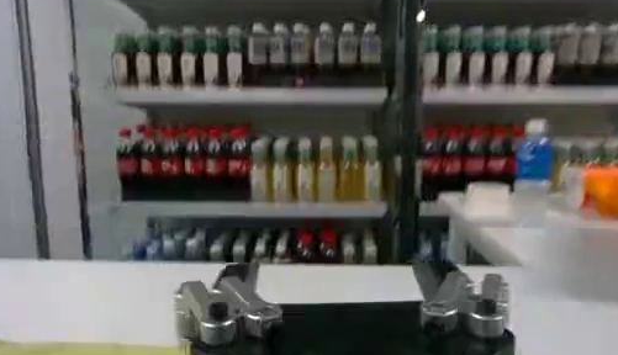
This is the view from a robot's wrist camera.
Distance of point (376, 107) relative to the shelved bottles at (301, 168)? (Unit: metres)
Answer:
About 0.388 metres apart.
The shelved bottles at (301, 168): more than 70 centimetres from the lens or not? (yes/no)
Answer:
yes
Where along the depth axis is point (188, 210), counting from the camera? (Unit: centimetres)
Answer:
Looks like 130.2 centimetres.
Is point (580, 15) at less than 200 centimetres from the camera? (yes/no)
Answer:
yes
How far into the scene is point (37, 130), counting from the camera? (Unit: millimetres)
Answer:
Approximately 1966 millimetres.
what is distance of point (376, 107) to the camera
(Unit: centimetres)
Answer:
About 147.4 centimetres from the camera.
